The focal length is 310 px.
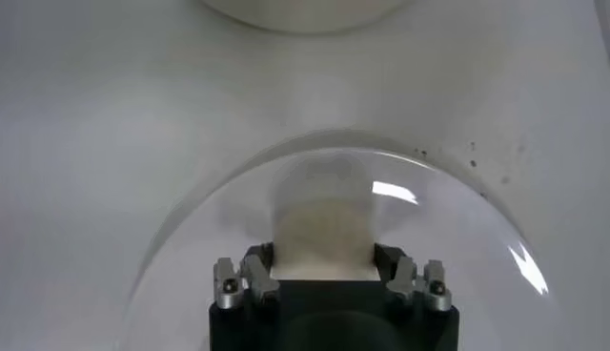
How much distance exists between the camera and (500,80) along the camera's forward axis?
0.286m

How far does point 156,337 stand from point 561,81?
0.405m

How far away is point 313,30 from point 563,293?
1.017 ft

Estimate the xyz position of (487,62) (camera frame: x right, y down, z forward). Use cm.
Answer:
(16.7, -10.6, 28.8)

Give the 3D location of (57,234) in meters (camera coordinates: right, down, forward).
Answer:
(-0.191, 0.044, 0.236)

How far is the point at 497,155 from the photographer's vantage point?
272 mm

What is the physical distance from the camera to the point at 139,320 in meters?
0.212

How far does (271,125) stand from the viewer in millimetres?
263

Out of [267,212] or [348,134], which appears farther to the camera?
[348,134]

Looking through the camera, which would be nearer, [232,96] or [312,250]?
[312,250]

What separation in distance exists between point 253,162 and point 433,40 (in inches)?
7.92

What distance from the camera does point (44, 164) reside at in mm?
245

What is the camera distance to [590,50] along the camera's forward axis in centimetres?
29.8

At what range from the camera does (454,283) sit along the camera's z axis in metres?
0.243

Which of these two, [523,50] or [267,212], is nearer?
[267,212]

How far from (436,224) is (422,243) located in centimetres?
1.8

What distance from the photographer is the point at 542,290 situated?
0.237 metres

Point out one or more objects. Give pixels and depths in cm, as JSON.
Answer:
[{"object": "plate", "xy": [457, 219], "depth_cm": 24.4}]
